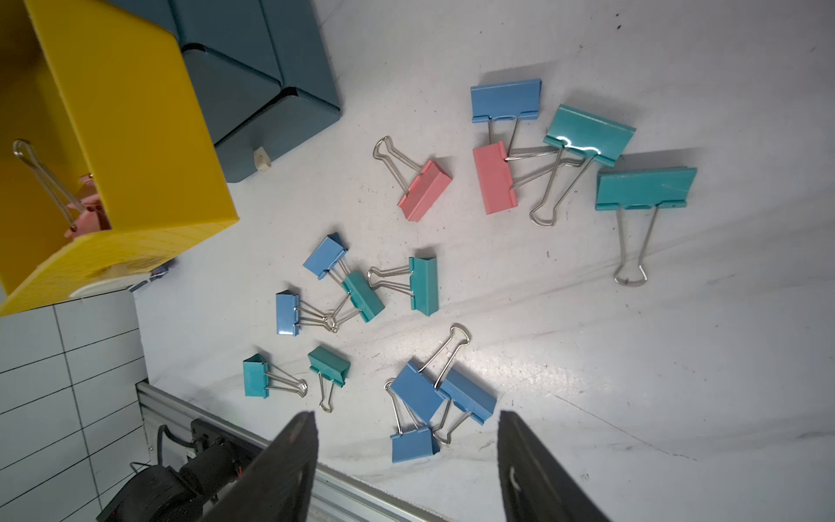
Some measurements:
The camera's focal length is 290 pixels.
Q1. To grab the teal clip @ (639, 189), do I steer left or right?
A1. Right, I think.

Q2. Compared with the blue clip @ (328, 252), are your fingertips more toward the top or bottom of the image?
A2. The fingertips are closer to the bottom edge than the blue clip @ (328, 252).

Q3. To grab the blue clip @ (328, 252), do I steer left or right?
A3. Left, I think.

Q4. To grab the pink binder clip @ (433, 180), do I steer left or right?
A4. Right, I think.

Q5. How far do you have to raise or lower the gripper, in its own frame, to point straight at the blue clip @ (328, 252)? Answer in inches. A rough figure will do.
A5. Move 2 in down.

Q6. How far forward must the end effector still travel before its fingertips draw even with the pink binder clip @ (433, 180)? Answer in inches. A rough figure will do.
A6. That'd be 8 in.

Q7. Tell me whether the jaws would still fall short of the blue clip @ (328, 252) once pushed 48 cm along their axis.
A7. No.

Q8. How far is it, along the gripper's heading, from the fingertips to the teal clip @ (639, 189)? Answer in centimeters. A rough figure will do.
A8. 14 cm or so.

